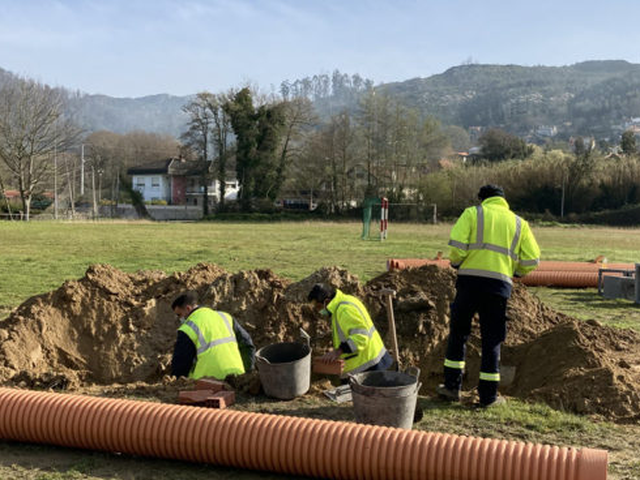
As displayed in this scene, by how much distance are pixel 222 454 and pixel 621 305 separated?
394 inches

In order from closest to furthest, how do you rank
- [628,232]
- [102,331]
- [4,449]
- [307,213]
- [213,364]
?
[4,449], [213,364], [102,331], [628,232], [307,213]

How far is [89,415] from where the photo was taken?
5.11 meters

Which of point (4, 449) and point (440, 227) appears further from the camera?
point (440, 227)

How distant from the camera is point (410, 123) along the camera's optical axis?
6146 cm

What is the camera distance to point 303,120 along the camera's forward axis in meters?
61.2

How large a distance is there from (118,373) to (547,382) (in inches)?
191

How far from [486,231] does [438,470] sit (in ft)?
7.87

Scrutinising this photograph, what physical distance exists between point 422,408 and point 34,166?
59.5 metres

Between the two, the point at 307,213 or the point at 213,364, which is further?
the point at 307,213

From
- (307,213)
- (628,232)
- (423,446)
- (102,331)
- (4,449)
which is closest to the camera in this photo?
(423,446)

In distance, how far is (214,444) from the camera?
15.5ft

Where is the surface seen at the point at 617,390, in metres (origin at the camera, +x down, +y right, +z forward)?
(1.34, 2.65, 5.95)

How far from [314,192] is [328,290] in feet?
186

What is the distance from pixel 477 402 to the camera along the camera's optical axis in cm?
621

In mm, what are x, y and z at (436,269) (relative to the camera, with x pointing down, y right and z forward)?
(397, 1584, 9114)

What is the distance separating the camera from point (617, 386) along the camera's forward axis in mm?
5973

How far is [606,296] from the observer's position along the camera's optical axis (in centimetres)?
1335

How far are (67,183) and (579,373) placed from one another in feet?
239

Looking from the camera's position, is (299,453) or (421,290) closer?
(299,453)

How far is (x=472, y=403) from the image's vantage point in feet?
20.4

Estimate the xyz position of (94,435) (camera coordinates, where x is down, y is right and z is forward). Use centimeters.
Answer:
(143, -165, 504)

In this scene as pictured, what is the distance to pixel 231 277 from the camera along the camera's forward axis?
8.81 metres
